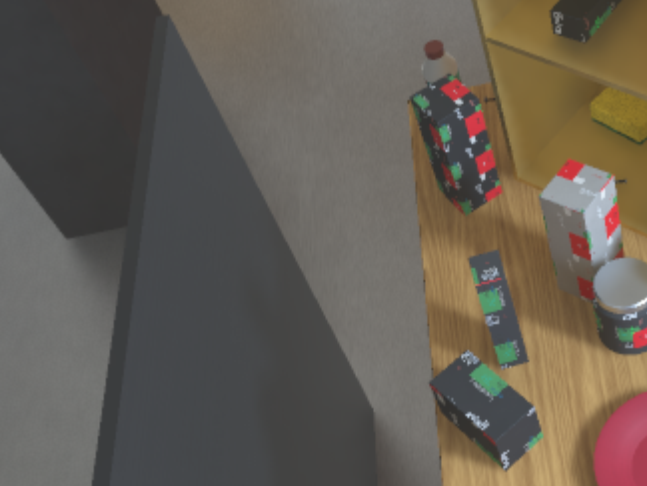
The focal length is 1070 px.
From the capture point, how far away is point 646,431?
1.25 meters

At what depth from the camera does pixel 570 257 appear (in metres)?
1.35

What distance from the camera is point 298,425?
186.4 centimetres

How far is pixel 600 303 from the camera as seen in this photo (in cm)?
128.2

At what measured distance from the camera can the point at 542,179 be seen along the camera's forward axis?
5.125ft

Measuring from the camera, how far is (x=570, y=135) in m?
1.60
